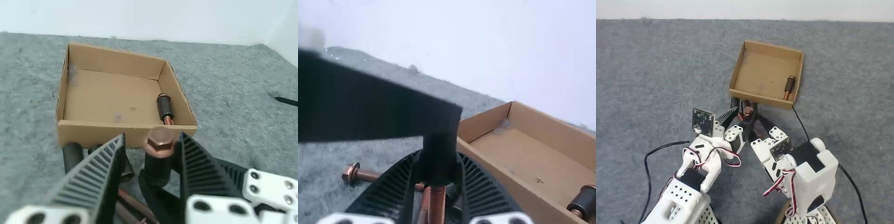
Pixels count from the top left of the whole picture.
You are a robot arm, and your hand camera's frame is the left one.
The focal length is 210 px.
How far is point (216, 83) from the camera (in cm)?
42.7
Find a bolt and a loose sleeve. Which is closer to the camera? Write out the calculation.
Bolt: at (160, 140), depth ~ 11.3 cm
Loose sleeve: at (72, 158), depth ~ 20.4 cm
Comparison: 11.3 < 20.4
Closer to the camera: bolt
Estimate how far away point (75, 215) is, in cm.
7.1
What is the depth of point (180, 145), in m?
0.12
